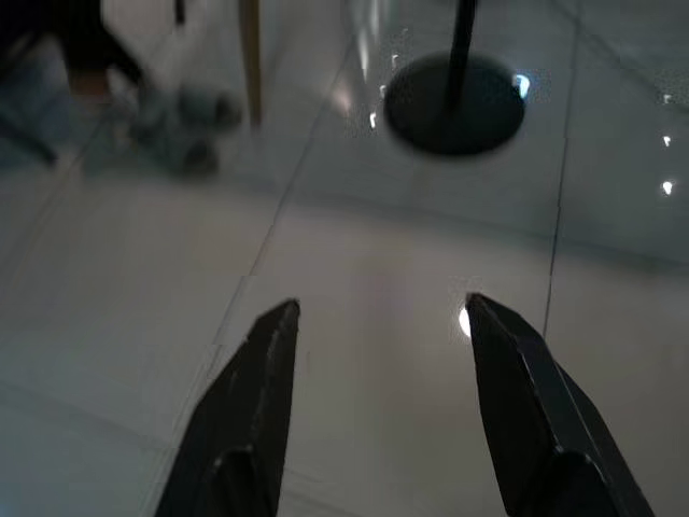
Question: Where along the depth axis is point column 516, row 154, counting from the camera? Tell me briefly.
Answer: Roughly 95.4 cm.

Question: Point column 336, row 168 and point column 422, row 304: which of them is farther from the lens? Tell me briefly.
Answer: Point column 336, row 168, by depth.

Question: Guess how far point column 554, row 310 is from the lens. Tell me briefly.
Answer: Point column 554, row 310 sits about 81.9 cm away.

Question: Point column 472, row 235 further away than point column 359, row 52?
Answer: no

Question: Point column 554, row 310 and point column 422, row 304: distance? Tell me briefly.
Answer: Approximately 24.6 cm.

Question: I want to know how far point column 408, row 239 is from the camera. Tell me briefly.
Answer: Somewhere near 88.0 cm.

